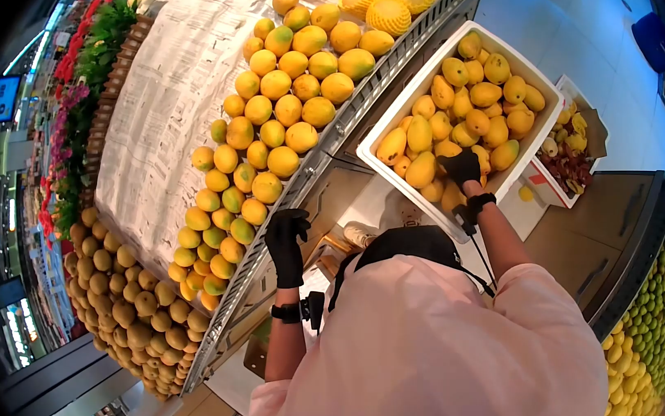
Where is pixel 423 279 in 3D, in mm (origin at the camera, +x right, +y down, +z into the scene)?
(141, 110, 365)

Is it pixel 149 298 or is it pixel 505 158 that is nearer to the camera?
pixel 505 158

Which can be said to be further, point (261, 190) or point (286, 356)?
point (261, 190)

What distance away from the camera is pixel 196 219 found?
0.602 metres

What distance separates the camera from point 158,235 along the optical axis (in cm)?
74.1

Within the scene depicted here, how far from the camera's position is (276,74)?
0.475 m

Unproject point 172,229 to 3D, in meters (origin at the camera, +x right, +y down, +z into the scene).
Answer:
(-0.540, 0.060, 0.730)

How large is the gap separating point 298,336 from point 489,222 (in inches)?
16.41

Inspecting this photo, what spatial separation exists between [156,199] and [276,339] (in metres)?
0.610

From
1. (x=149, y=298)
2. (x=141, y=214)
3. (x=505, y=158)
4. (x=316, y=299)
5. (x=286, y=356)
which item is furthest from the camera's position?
(x=141, y=214)

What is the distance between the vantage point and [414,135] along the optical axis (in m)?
0.602

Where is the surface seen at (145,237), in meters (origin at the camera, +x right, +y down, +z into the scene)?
(-0.685, 0.088, 0.733)

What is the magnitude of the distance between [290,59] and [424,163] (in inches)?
16.56

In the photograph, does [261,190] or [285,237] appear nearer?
[285,237]

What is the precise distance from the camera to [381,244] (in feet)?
1.665

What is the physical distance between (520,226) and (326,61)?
142.2cm

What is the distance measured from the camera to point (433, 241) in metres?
0.498

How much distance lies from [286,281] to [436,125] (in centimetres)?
53.3

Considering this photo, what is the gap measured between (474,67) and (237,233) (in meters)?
0.756

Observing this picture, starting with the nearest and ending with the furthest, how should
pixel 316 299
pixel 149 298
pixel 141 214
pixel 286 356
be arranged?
pixel 286 356
pixel 316 299
pixel 149 298
pixel 141 214

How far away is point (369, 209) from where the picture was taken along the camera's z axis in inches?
59.76

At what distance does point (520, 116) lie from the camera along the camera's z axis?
50.0 cm

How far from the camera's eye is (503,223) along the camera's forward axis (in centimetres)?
39.2
